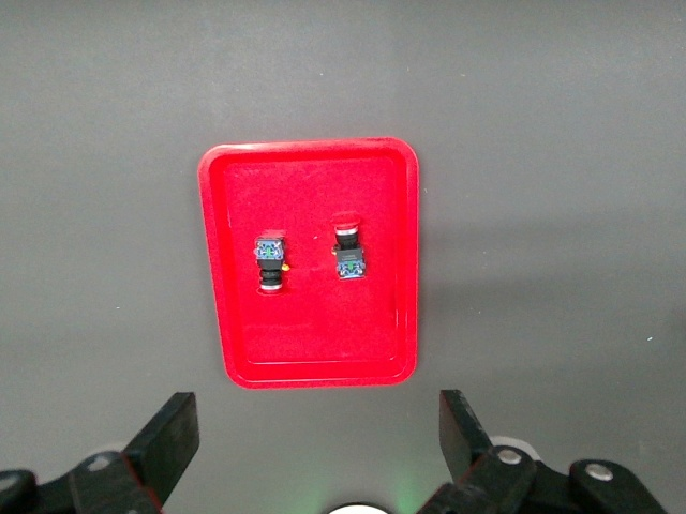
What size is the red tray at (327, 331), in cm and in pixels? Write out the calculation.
Physical size ~ 33.5 cm
Edge pixels: (307, 141), (315, 385)
Size in pixels = sqrt((315 - 307)**2 + (385 - 141)**2) = 244 px
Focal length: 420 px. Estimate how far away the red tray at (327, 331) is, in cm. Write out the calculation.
Distance = focal length * physical size / size in pixels = 420 * 33.5 / 244 = 57.7 cm
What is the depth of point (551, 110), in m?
0.500
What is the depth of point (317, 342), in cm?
59.0
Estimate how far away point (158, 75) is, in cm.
49.2
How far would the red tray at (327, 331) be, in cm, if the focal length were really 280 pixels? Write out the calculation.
Distance = focal length * physical size / size in pixels = 280 * 33.5 / 244 = 38.4 cm
